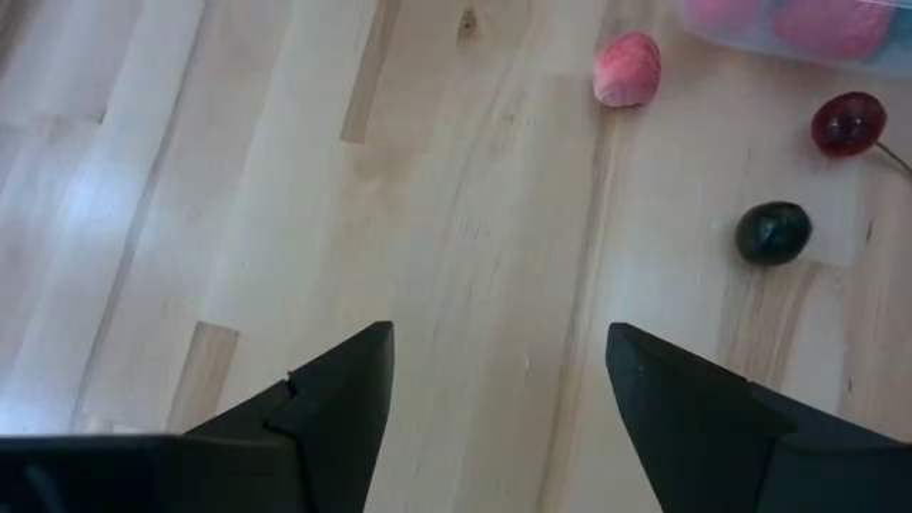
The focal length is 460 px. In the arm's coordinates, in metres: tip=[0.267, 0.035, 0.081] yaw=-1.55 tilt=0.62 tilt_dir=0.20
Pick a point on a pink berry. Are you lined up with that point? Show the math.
Pink berry: pixel (626, 70)
Where the gripper would land if it went straight down: (512, 360)
Offset right in the image ≈ 0.050 m
Offset up in the image ≈ 0.110 m
Image right, in the arm's axes = (cos(yaw), sin(yaw)) = (cos(-1.55), sin(-1.55)) = (0.021, -1.000)
Image up, in the arm's axes = (-sin(yaw), cos(yaw)) = (1.000, 0.021)
Move = offset right × image right + offset up × image up = 0.050 × (0.021, -1.000) + 0.110 × (1.000, 0.021) = (0.111, -0.048) m
Goal = tip + move = (0.267, 0.035) + (0.111, -0.048) = (0.378, -0.013) m
Length of the move = √(0.111² + (-0.048)²) = 0.121 m
Lined up (within 0.02 m)? 0.121 ≥ 0.02, so no
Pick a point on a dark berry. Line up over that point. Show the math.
Dark berry: pixel (773, 232)
Where the gripper would land if it went straight down: (512, 360)
Offset right in the image ≈ 0.097 m
Offset up in the image ≈ 0.043 m
Image right, in the arm's axes = (cos(yaw), sin(yaw)) = (cos(-1.55), sin(-1.55)) = (0.021, -1.000)
Image up, in the arm's axes = (-sin(yaw), cos(yaw)) = (1.000, 0.021)
Move = offset right × image right + offset up × image up = 0.097 × (0.021, -1.000) + 0.043 × (1.000, 0.021) = (0.045, -0.096) m
Goal = tip + move = (0.267, 0.035) + (0.045, -0.096) = (0.312, -0.061) m
Length of the move = √(0.045² + (-0.096)²) = 0.106 m
Lined up before moving (within 0.02 m)? 0.106 ≥ 0.02, so no
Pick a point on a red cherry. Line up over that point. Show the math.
Red cherry: pixel (848, 121)
Where the gripper would land if it went straight down: (512, 360)
Offset right in the image ≈ 0.128 m
Offset up in the image ≈ 0.083 m
Image right, in the arm's axes = (cos(yaw), sin(yaw)) = (cos(-1.55), sin(-1.55)) = (0.021, -1.000)
Image up, in the arm's axes = (-sin(yaw), cos(yaw)) = (1.000, 0.021)
Move = offset right × image right + offset up × image up = 0.128 × (0.021, -1.000) + 0.083 × (1.000, 0.021) = (0.086, -0.126) m
Goal = tip + move = (0.267, 0.035) + (0.086, -0.126) = (0.353, -0.091) m
Length of the move = √(0.086² + (-0.126)²) = 0.153 m
Lined up before moving (within 0.02 m)? 0.153 ≥ 0.02, so no
